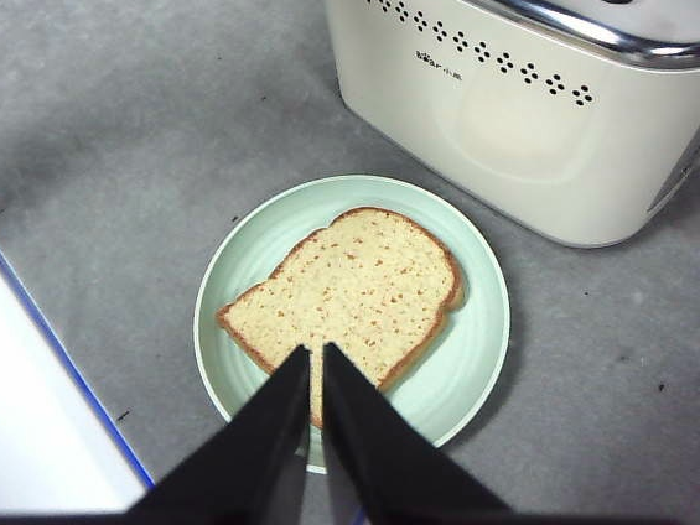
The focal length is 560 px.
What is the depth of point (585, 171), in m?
0.296
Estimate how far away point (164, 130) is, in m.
0.494
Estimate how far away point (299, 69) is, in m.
0.504
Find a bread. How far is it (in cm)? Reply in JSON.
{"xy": [371, 284], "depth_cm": 36.4}
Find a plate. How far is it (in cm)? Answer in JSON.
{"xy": [440, 395], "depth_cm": 33.9}
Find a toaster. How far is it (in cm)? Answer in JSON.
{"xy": [528, 60], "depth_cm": 26.5}
